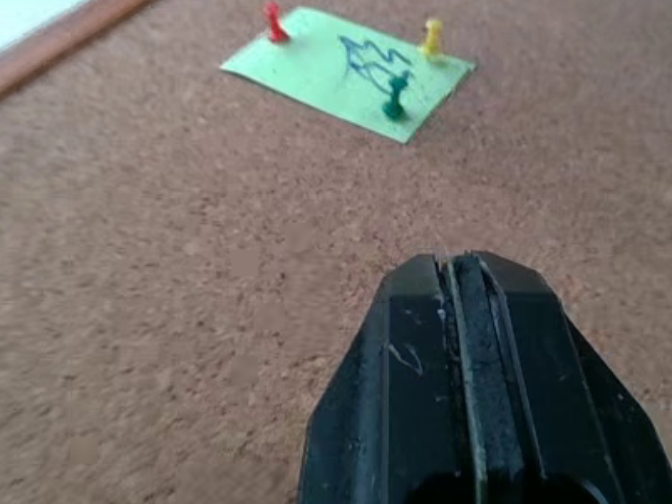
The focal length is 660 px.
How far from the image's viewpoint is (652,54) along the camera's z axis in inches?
9.72

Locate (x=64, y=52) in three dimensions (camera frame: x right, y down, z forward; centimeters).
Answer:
(-9.5, -7.0, 23.5)

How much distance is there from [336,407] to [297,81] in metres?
0.177

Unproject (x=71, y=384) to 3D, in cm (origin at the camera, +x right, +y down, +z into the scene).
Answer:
(-5.9, 3.0, 15.2)

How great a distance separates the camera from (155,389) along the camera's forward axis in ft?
0.496

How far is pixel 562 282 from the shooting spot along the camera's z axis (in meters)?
0.172

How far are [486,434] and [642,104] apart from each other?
20.2 centimetres

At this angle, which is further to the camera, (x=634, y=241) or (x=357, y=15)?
(x=357, y=15)

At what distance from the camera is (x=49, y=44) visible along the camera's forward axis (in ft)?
0.777

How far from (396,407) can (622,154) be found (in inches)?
6.85

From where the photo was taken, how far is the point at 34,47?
0.235m

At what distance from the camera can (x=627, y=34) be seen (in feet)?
0.840

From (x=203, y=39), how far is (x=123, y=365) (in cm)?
13.9

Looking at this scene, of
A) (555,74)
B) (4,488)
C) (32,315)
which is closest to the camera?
(4,488)

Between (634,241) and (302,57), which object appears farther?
(302,57)

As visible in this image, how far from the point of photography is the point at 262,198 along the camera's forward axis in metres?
0.191

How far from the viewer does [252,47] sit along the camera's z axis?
0.242 metres

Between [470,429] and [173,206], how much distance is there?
14.2 cm

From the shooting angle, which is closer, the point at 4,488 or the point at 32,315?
the point at 4,488

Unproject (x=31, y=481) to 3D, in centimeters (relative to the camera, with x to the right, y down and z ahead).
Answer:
(-6.1, 4.6, 13.8)

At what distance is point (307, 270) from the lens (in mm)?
174

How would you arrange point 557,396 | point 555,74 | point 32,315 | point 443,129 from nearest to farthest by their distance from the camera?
point 557,396 → point 32,315 → point 443,129 → point 555,74

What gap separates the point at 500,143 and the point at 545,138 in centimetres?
1.6
